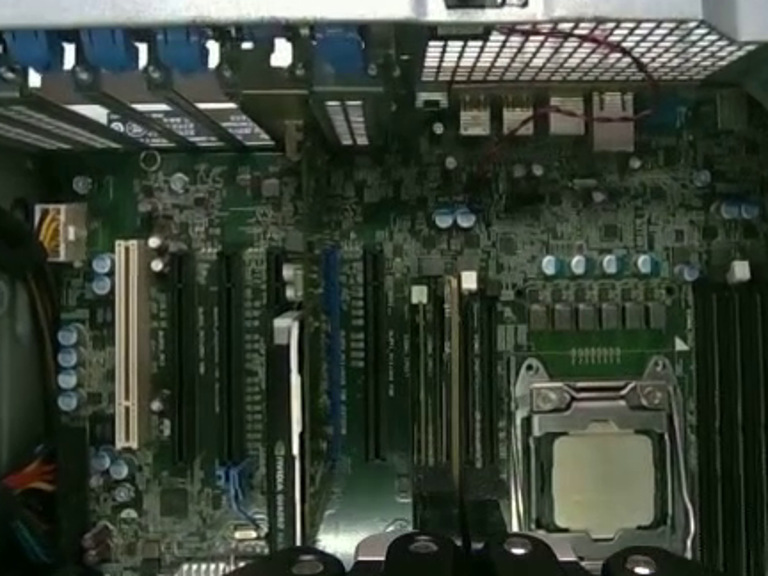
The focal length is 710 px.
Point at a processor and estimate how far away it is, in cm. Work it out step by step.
Pixel: (601, 475)
Edge pixels: (603, 424), (603, 537)
Apparent span = 537 - 424 = 113 px
True span ≈ 4.8 cm
Distance = focal length × true span / apparent span = 710 × 4.8 / 113 = 30.2 cm
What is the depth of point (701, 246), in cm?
31.0
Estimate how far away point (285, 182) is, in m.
0.307
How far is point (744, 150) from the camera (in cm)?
31.4
